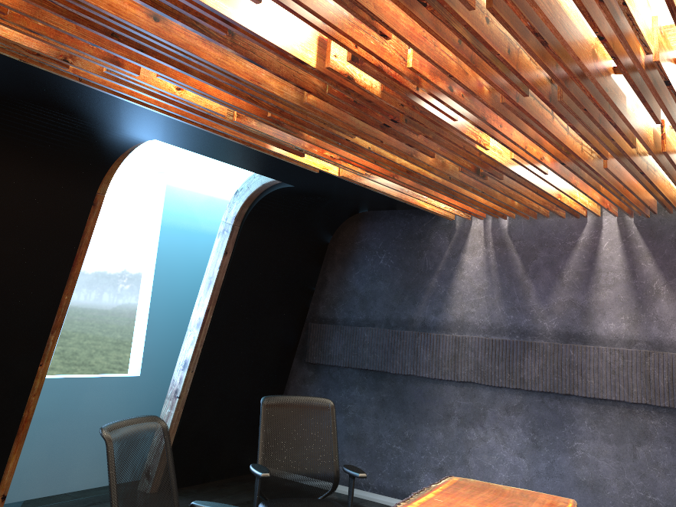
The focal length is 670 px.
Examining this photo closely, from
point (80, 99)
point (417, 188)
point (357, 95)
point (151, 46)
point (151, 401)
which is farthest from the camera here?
point (151, 401)

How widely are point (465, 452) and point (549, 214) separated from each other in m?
2.47

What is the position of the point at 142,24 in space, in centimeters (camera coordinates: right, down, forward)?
(-83, -96, 274)

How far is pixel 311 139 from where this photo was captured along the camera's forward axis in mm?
4428

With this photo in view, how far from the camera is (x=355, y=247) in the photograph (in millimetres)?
7935

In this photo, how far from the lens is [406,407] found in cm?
733

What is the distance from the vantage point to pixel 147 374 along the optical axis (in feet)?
24.6

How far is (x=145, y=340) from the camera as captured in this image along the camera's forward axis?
744cm

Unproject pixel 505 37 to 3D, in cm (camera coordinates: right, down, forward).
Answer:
(73, -93, 281)

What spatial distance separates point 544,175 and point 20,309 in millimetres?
4105

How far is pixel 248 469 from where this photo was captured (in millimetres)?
8102

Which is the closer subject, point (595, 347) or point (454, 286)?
point (595, 347)

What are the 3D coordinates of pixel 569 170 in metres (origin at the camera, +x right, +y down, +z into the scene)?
(1.59, -0.57, 4.61)

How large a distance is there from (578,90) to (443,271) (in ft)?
13.6

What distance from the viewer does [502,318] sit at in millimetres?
6845

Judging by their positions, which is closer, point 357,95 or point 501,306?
point 357,95

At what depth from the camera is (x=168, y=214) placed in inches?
301

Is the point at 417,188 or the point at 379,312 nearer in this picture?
the point at 417,188

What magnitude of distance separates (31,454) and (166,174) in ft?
10.1

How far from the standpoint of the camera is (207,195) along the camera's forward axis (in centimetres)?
815

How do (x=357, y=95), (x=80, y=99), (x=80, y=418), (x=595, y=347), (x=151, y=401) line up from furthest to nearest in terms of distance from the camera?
1. (x=151, y=401)
2. (x=80, y=418)
3. (x=595, y=347)
4. (x=80, y=99)
5. (x=357, y=95)

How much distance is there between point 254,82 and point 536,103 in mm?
1514

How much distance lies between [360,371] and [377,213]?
177cm
